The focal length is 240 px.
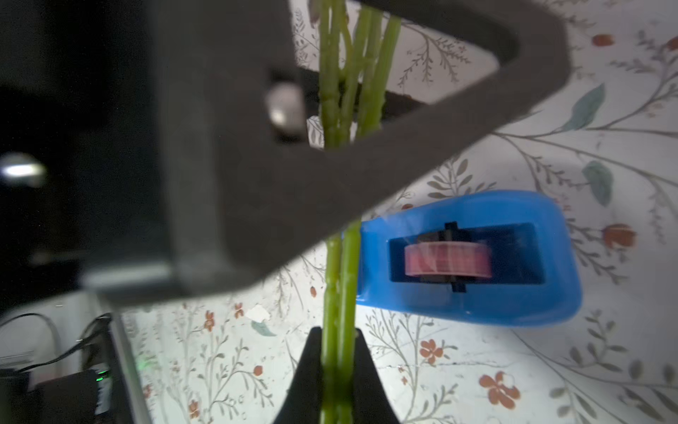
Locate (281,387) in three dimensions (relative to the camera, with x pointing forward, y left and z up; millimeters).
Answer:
(194, 45, -137)

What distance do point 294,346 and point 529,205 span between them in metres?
0.185

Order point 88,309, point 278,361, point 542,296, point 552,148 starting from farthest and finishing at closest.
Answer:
point 88,309 → point 278,361 → point 552,148 → point 542,296

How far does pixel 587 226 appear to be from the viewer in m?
0.123

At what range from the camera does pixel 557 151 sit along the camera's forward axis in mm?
136

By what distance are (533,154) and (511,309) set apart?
9.5cm

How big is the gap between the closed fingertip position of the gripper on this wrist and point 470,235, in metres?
0.075

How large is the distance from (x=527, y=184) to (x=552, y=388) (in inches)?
3.91

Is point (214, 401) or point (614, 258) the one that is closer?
point (614, 258)

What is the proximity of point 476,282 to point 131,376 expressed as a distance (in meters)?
0.419

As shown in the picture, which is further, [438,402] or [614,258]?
[438,402]

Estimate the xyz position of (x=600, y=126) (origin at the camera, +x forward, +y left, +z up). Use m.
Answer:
(0.129, -0.144, 0.041)

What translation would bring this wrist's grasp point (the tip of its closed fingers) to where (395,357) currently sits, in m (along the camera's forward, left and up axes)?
(0.061, -0.038, -0.042)

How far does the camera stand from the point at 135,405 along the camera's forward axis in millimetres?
286

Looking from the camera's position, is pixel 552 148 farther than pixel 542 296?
Yes

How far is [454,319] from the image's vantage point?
0.107 meters

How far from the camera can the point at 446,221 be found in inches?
4.50

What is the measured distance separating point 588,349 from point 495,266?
65mm

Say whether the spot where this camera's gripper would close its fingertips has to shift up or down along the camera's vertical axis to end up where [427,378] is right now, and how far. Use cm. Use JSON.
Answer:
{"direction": "down", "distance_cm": 4.7}

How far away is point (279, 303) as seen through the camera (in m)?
0.212

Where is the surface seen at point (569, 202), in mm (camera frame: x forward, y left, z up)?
(129, -127, 2)

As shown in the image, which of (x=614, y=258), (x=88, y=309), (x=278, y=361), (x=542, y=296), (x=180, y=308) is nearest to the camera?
(x=542, y=296)

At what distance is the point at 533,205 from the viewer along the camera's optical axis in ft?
0.320

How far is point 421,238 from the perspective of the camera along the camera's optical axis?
0.122m

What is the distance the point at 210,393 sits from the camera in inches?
9.11

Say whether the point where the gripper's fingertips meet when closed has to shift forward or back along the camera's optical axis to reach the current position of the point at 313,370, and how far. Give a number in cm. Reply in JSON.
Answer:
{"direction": "back", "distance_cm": 2.4}

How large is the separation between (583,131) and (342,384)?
0.568ft
